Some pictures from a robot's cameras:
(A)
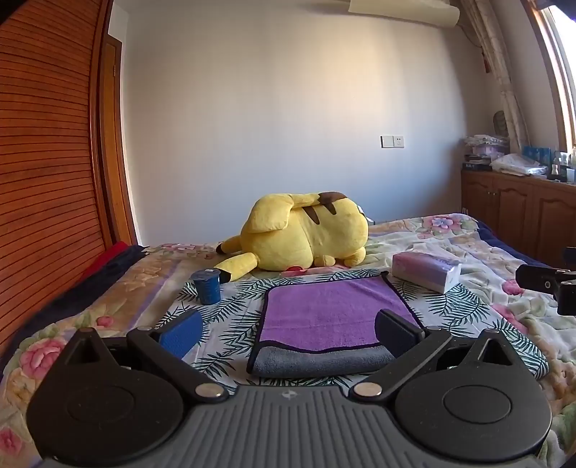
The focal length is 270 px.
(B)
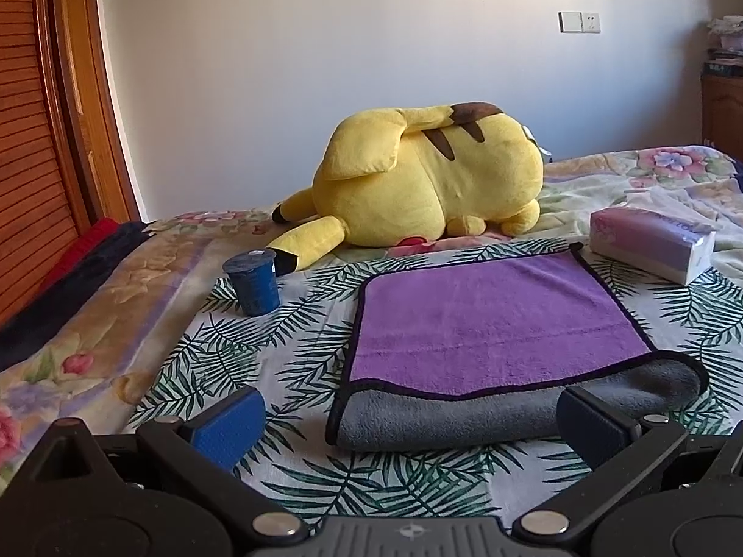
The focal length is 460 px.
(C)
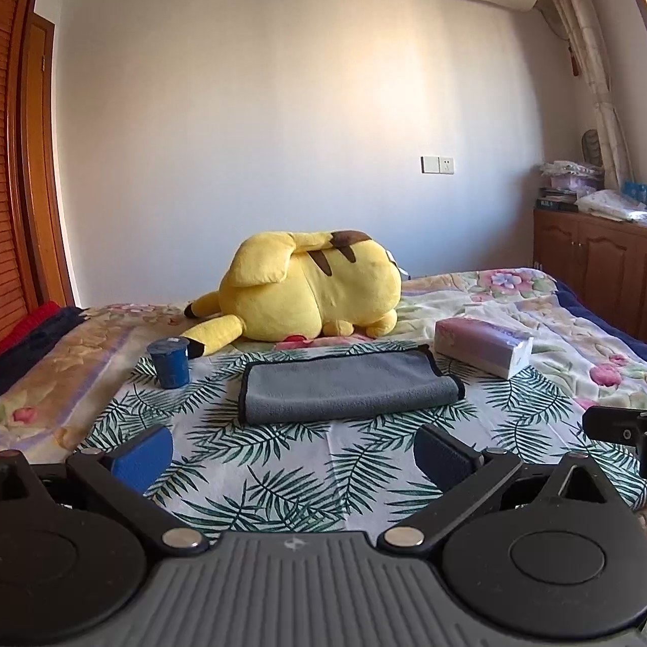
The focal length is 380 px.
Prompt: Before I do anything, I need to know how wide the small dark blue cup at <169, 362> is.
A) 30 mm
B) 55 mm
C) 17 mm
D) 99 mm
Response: B) 55 mm

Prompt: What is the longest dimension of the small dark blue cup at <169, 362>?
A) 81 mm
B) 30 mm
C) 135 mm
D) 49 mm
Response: A) 81 mm

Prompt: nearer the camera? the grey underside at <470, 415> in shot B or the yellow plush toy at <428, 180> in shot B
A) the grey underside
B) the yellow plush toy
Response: A) the grey underside

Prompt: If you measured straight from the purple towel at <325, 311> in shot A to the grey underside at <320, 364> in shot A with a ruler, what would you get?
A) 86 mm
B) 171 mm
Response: B) 171 mm

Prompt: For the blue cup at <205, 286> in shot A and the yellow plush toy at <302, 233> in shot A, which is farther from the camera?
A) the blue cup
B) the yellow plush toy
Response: B) the yellow plush toy

